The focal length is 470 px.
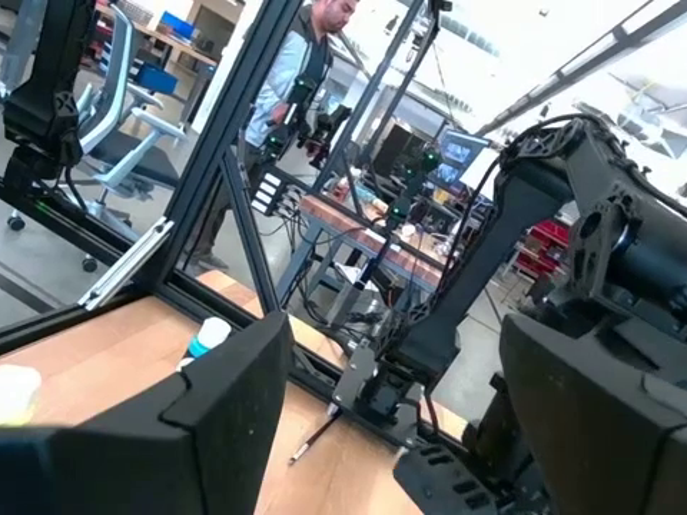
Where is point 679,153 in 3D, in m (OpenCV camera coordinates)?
(3.336, -1.030, 4.480)

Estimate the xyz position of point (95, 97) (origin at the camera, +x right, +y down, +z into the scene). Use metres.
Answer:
(-1.097, -0.705, 2.069)

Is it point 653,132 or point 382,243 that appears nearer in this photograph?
point 382,243

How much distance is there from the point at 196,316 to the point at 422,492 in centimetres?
46.4

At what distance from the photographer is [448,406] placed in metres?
2.830

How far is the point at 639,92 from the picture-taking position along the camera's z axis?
4.386 metres

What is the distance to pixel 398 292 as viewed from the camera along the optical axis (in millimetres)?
3172

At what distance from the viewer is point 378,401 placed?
616mm

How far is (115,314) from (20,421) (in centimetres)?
29.4

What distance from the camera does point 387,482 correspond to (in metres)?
0.544

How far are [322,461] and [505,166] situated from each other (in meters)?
0.386

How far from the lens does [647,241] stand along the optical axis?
256 mm

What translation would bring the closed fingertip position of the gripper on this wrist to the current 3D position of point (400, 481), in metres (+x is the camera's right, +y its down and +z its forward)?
(0.020, 0.116, 0.167)

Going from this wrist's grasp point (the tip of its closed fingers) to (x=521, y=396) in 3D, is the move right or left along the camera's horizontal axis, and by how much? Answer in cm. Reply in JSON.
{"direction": "right", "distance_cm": 2.3}

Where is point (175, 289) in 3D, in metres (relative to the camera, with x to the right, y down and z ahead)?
(-0.239, 0.046, 0.667)

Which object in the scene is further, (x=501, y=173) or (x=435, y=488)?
(x=501, y=173)

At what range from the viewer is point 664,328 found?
24.8 centimetres

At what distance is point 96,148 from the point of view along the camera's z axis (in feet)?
6.921

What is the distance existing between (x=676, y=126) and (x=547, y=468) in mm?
5614

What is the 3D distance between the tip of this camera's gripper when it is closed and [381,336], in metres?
0.544

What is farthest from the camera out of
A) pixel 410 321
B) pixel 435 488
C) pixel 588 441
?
pixel 410 321

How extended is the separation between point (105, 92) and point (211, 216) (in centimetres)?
173.5

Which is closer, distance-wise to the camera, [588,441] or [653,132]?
[588,441]

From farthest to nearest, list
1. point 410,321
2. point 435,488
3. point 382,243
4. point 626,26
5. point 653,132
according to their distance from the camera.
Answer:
point 653,132 > point 626,26 > point 382,243 > point 410,321 > point 435,488

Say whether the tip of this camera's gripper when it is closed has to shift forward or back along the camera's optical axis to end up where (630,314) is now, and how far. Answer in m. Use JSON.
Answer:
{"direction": "forward", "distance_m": 0.136}

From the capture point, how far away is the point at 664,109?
436.9 centimetres

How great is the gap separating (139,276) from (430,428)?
0.456m
